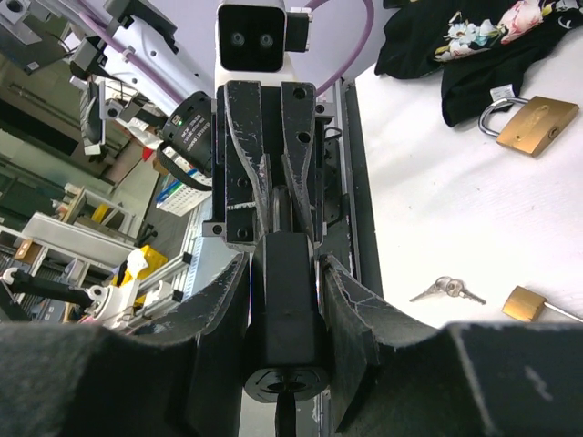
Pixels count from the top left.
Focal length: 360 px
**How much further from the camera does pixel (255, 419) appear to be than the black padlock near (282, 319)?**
Approximately 39.7 centimeters

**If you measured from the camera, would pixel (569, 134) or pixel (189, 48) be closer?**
Pixel (569, 134)

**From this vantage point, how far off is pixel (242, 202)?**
Approximately 20.4 centimeters

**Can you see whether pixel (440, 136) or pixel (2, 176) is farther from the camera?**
Pixel (2, 176)

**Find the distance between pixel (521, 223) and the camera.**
Approximately 37.2 centimeters

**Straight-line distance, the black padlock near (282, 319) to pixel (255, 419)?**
Approximately 47.6 centimeters

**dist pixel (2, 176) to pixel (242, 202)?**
Approximately 541.4 centimeters

